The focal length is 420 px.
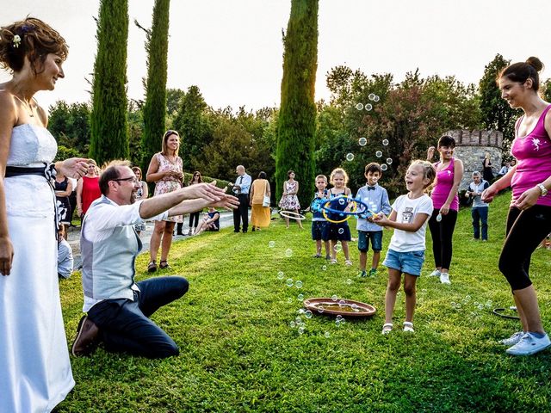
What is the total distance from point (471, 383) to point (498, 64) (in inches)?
1522

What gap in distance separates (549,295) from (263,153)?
31.5 m

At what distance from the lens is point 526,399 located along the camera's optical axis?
2486mm

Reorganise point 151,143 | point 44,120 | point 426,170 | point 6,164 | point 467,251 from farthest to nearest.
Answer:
1. point 151,143
2. point 467,251
3. point 426,170
4. point 44,120
5. point 6,164

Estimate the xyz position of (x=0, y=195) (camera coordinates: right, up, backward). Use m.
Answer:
(-1.33, 0.05, -2.04)

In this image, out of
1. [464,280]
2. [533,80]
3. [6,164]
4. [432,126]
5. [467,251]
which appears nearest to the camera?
[6,164]

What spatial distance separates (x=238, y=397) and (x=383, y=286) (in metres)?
3.36

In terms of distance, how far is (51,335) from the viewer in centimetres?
234

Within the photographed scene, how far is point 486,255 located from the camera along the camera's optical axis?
8.06 meters

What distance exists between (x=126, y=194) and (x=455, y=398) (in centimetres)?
261

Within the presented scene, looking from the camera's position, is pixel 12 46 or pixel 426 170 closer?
pixel 12 46

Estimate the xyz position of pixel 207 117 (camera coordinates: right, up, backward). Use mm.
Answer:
(-5922, 7809, -36938)

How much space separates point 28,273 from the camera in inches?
87.0

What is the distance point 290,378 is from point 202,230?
984cm

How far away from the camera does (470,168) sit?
18.9 meters

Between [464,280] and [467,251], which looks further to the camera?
[467,251]

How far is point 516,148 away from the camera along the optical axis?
3.23m

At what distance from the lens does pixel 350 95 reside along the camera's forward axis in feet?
95.3

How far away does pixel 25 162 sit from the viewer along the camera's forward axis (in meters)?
2.26

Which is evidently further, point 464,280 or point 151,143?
point 151,143

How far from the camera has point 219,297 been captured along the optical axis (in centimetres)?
475

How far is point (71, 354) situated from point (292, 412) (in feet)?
6.00

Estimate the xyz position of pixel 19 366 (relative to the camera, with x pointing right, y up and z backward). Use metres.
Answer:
(-1.33, -0.83, -2.18)
